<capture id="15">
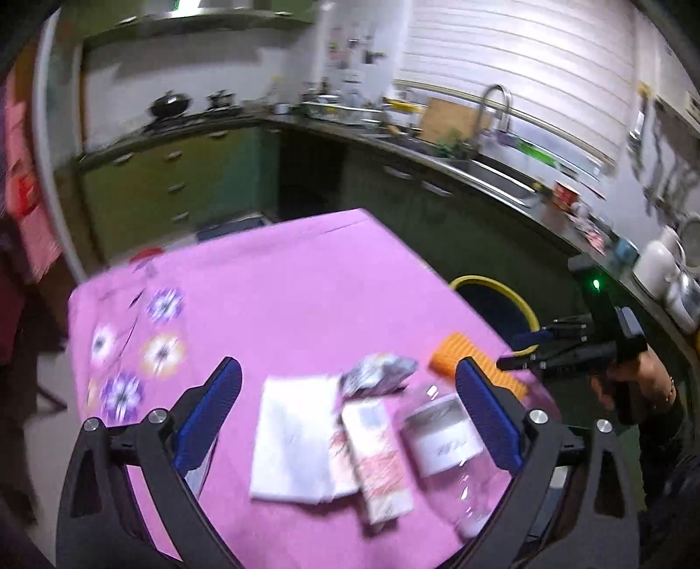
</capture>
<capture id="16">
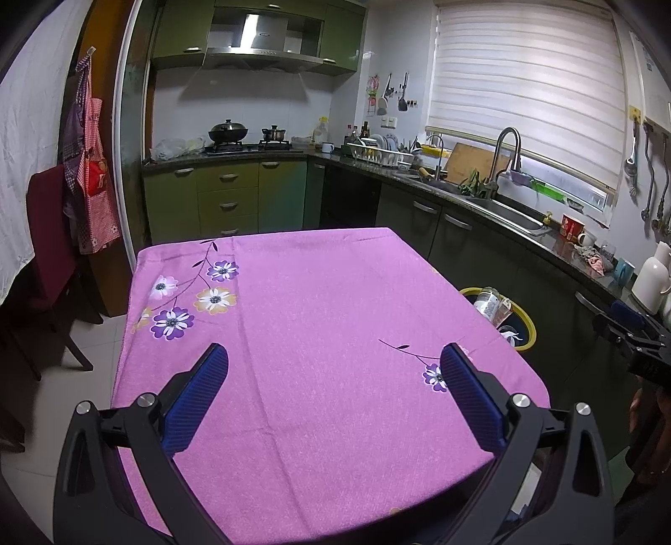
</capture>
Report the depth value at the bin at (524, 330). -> Approximately 50.1 cm.
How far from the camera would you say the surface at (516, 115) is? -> Approximately 99.1 cm.
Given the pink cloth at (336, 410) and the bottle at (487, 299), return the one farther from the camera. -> The bottle.
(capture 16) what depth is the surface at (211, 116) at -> Approximately 172.3 cm.
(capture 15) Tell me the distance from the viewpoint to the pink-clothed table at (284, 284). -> Approximately 40.7 cm.
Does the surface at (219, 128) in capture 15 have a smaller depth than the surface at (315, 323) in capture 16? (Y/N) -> N.
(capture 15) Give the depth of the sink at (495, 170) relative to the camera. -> Approximately 105.5 cm.
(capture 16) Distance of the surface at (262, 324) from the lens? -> Approximately 36.1 cm.
